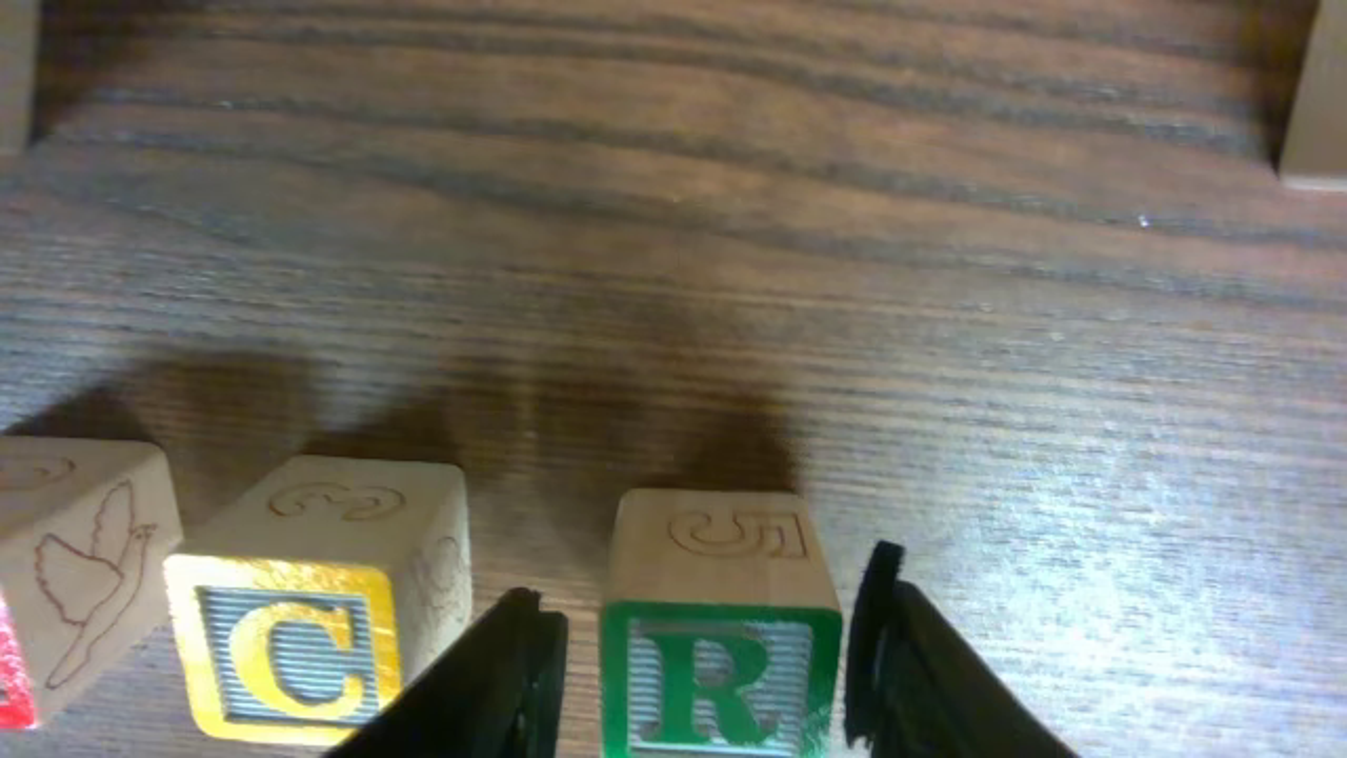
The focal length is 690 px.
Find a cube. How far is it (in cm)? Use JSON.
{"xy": [722, 613], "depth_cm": 8.4}
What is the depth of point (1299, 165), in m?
0.091
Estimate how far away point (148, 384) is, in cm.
10.9
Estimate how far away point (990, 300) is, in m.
0.100
